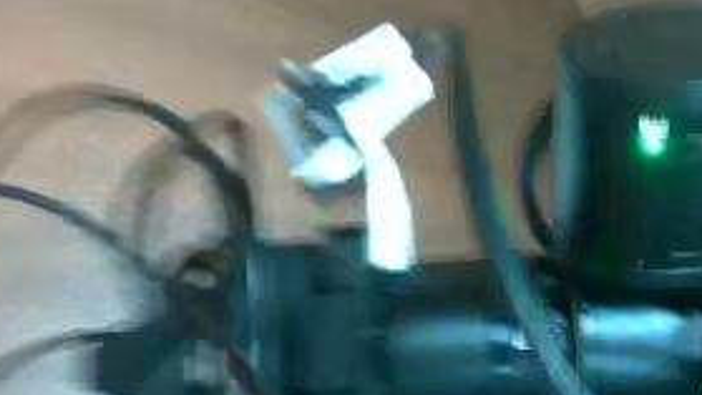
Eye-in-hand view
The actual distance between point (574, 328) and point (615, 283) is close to two centimetres.
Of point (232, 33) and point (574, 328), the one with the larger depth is point (232, 33).
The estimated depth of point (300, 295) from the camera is twenty-four centimetres.
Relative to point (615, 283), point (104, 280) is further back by nineteen centimetres.
